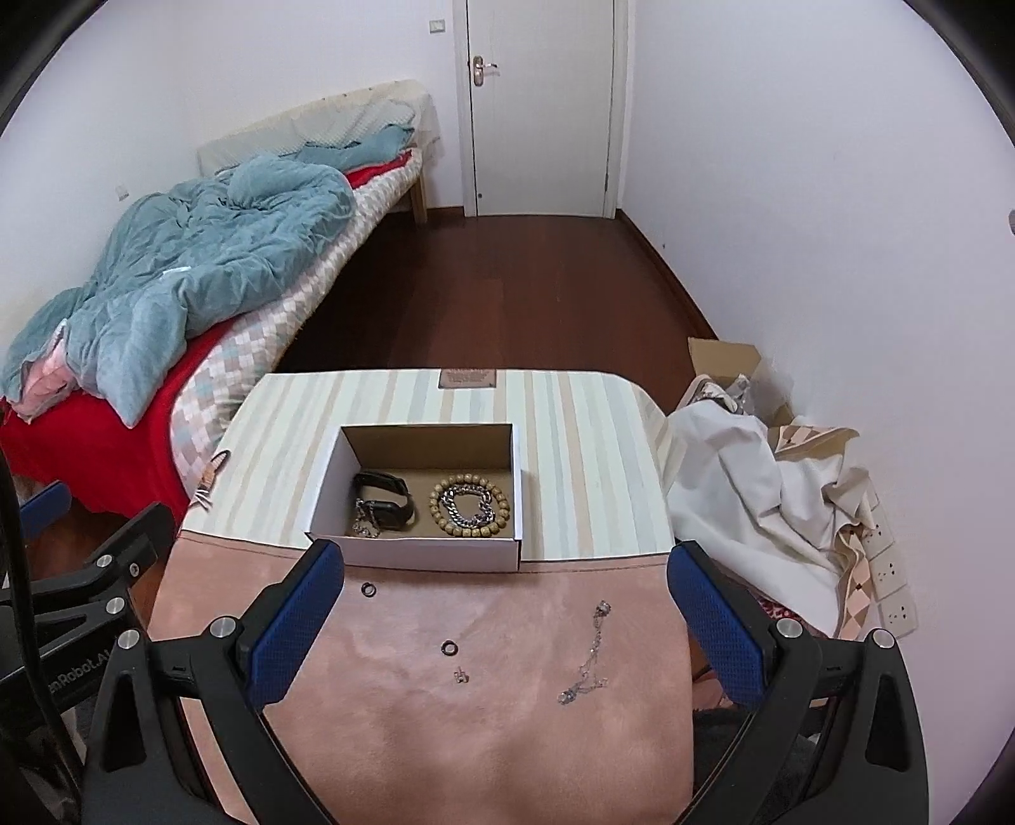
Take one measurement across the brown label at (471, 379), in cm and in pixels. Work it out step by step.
True size ≈ 7.6 cm
Endpoints: (439, 379), (496, 379)
Size in pixels = 496 - 439 = 57 px
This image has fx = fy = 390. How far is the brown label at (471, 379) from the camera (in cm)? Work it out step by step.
Distance from the camera = focal length * true size / size in pixels = 390 * 7.6 / 57 = 52.0 cm
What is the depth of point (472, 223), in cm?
208.7
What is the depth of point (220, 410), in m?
0.496
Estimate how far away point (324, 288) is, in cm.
83.1
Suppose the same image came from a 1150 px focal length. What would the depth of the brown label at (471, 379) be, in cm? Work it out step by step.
Distance from the camera = focal length * true size / size in pixels = 1150 * 7.6 / 57 = 153.3 cm
